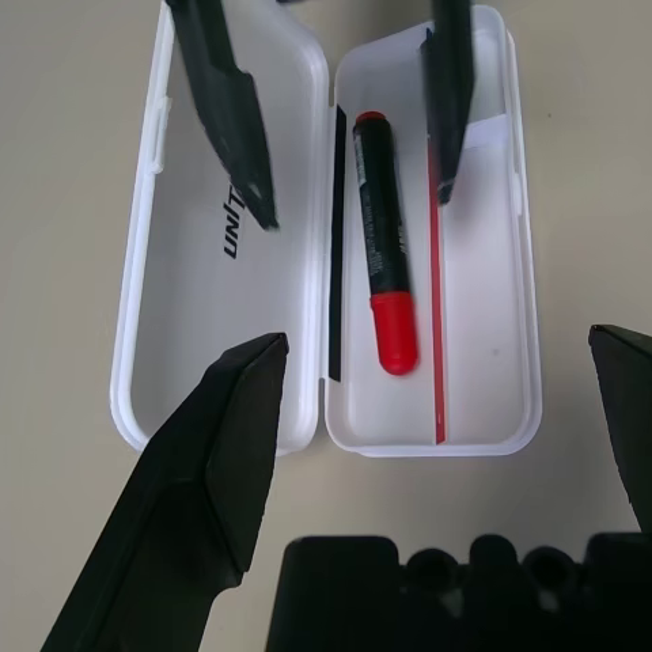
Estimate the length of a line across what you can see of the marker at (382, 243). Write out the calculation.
Real size: about 1.6 cm
Opposite edges: (366, 246), (404, 241)
Size in the image = sqrt((404 - 366)^2 + (246 - 241)^2) = 38 px
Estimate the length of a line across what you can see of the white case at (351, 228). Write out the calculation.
Real size: about 14.6 cm
Opposite edges: (130, 222), (529, 234)
Size in the image = sqrt((529 - 130)^2 + (234 - 222)^2) = 399 px
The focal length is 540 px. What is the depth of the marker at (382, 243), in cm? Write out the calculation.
Depth = focal length * real size / size in the image = 540 * 1.6 / 38 = 22.7 cm
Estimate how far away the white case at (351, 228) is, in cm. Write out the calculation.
Depth = focal length * real size / size in the image = 540 * 14.6 / 399 = 19.8 cm
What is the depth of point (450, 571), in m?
0.062
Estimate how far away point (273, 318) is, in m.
0.216
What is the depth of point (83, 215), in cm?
33.3
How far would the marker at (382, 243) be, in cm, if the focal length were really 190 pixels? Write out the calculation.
Depth = focal length * real size / size in the image = 190 * 1.6 / 38 = 8.0 cm
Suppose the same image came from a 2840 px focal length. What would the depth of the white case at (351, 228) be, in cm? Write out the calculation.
Depth = focal length * real size / size in the image = 2840 * 14.6 / 399 = 103.9 cm
